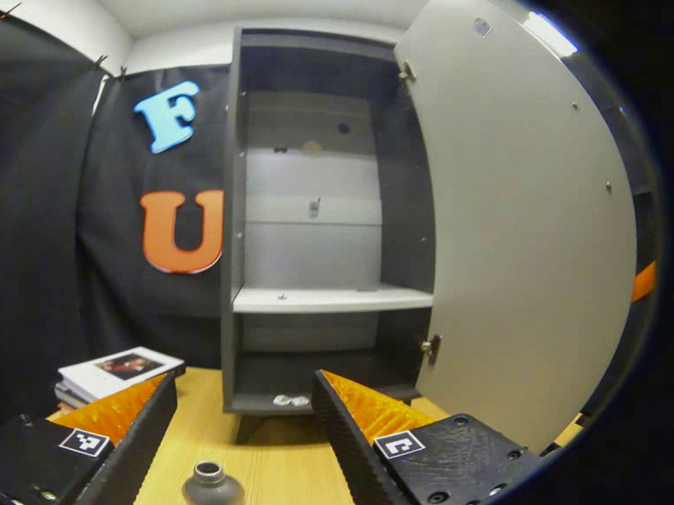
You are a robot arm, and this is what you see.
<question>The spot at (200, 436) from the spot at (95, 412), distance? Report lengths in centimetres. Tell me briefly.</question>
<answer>I get 47.3 cm.</answer>
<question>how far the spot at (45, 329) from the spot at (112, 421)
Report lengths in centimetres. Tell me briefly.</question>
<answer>82.1 cm or so.</answer>
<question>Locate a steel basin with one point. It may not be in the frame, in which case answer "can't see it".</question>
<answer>can't see it</answer>
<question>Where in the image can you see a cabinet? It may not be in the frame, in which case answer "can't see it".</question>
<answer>(322, 225)</answer>
